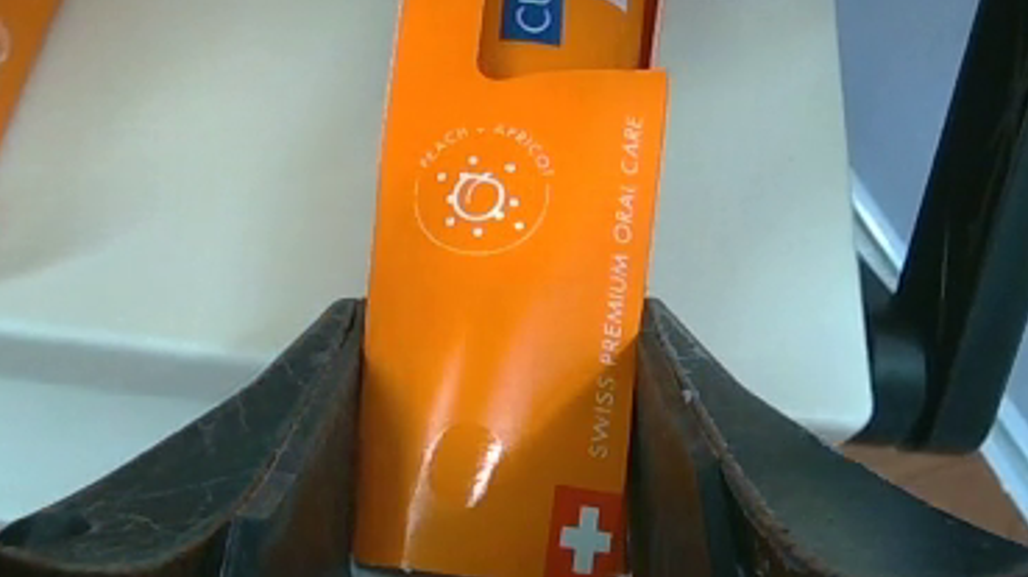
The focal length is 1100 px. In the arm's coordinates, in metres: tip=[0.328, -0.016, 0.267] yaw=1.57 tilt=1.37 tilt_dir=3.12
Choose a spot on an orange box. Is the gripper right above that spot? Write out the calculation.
Orange box: at (527, 101)
Going straight down, the gripper lands at: (499, 321)
Offset right in the picture ~ -0.001 m
Offset up in the picture ~ 0.016 m
Picture right, in the arm's axes = (cos(yaw), sin(yaw)) = (cos(1.57), sin(1.57)) = (0.001, 1.000)
Picture up, in the arm's axes = (-sin(yaw), cos(yaw)) = (-1.000, 0.001)
Move = offset right * picture right + offset up * picture up = -0.001 * (0.001, 1.000) + 0.016 * (-1.000, 0.001) = (-0.016, -0.001) m
Target = tip + move = (0.328, -0.016) + (-0.016, -0.001) = (0.312, -0.017) m
Distance to move = sqrt((-0.016)**2 + (-0.001)**2) = 0.016 m
Lined up (within 0.02 m)? 0.016 < 0.02, so yes
